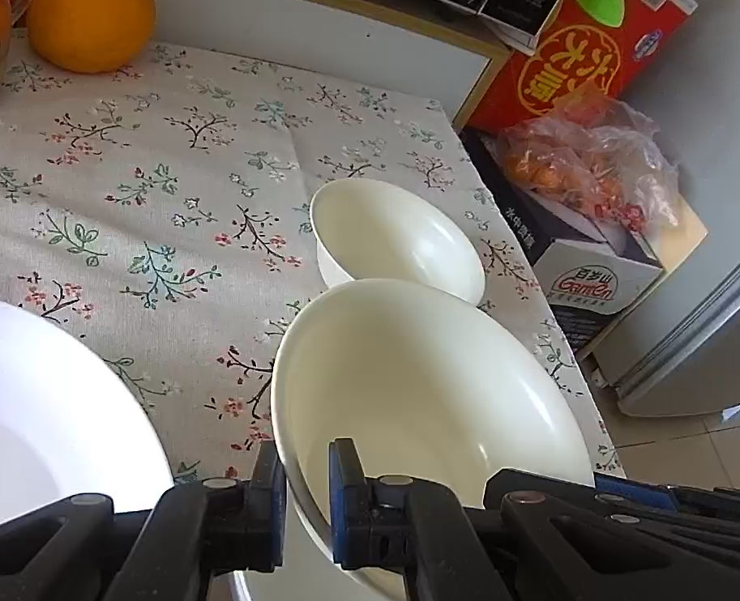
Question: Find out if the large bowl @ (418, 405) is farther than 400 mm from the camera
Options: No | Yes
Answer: No

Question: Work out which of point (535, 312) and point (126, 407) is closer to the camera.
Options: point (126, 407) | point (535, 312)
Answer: point (126, 407)

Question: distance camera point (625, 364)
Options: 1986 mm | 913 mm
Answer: 913 mm

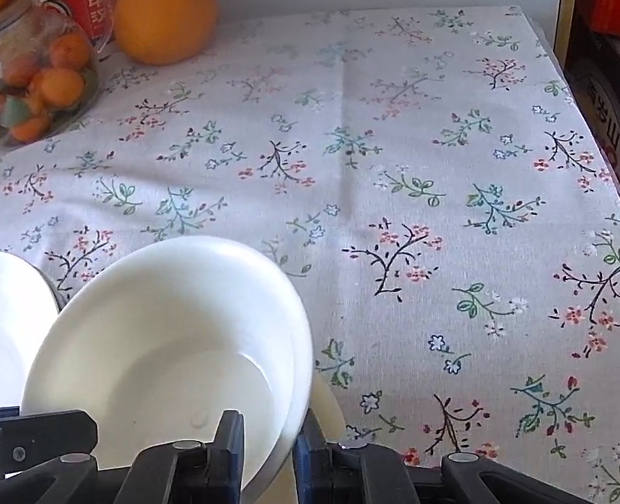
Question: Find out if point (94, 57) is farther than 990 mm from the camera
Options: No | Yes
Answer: No

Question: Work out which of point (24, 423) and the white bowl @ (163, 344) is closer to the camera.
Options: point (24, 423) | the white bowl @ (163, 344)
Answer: point (24, 423)

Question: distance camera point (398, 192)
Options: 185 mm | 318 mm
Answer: 318 mm

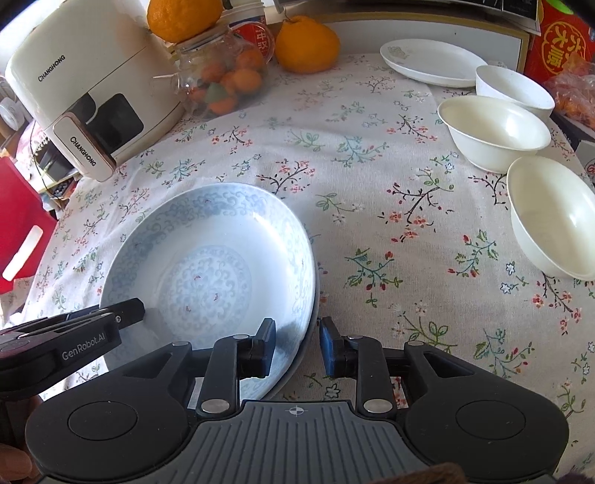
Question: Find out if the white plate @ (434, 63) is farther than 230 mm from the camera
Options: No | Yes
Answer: Yes

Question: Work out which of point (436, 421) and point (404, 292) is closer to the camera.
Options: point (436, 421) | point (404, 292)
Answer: point (436, 421)

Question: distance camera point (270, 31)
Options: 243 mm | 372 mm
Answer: 372 mm

